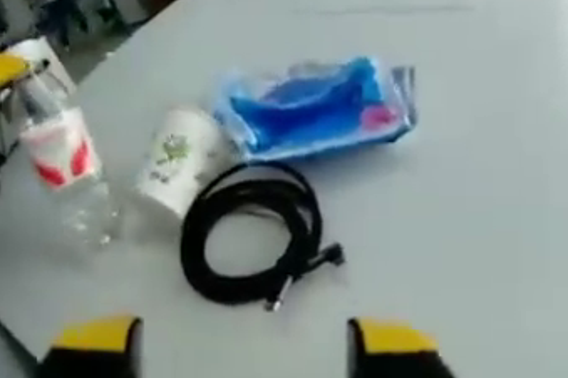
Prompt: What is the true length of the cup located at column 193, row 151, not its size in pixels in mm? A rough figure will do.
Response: 90 millimeters

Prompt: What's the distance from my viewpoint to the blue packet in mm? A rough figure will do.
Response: 272 millimeters

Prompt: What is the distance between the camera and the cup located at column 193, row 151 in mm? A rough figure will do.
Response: 286 millimeters

